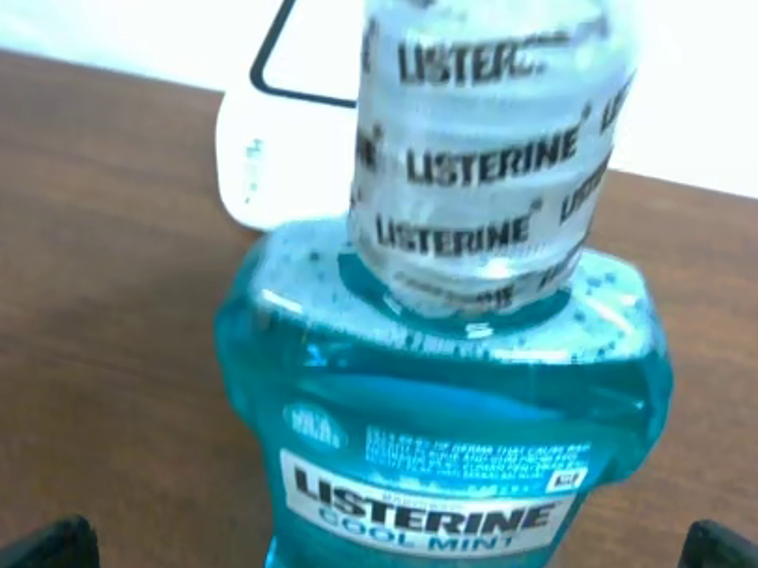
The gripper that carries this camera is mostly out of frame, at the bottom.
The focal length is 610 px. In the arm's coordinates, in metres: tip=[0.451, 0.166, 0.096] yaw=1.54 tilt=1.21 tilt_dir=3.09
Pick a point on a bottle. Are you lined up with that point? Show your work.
Bottle: at (458, 423)
Where the gripper would land if lowered straight down: below the image
Offset right in the image ≈ 0.010 m
Offset up in the image ≈ 0.012 m
Image right, in the arm's axes = (cos(yaw), sin(yaw)) = (cos(1.54), sin(1.54)) = (0.031, 1.000)
Image up, in the arm's axes = (-sin(yaw), cos(yaw)) = (-1.000, 0.031)
Move = offset right · image right + offset up · image up = 0.010 · (0.031, 1.000) + 0.012 · (-1.000, 0.031) = (-0.012, 0.010) m
Goal = tip + move = (0.451, 0.166) + (-0.012, 0.010) = (0.439, 0.176) m
Length of the move = √((-0.012)² + 0.010²) = 0.016 m
Lined up (within 0.02 m)? 0.016 < 0.02, so yes
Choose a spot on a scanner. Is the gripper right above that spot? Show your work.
Scanner: at (252, 152)
Where the gripper would land if lowered straight down: below the image
Offset right in the image ≈ -0.062 m
Offset up in the image ≈ 0.217 m
Image right, in the arm's axes = (cos(yaw), sin(yaw)) = (cos(1.54), sin(1.54)) = (0.031, 1.000)
Image up, in the arm's axes = (-sin(yaw), cos(yaw)) = (-1.000, 0.031)
Move = offset right · image right + offset up · image up = -0.062 · (0.031, 1.000) + 0.217 · (-1.000, 0.031) = (-0.219, -0.055) m
Goal = tip + move = (0.451, 0.166) + (-0.219, -0.055) = (0.232, 0.111) m
Length of the move = √((-0.219)² + (-0.055)²) = 0.226 m
Lined up (within 0.02 m)? 0.226 ≥ 0.02, so no
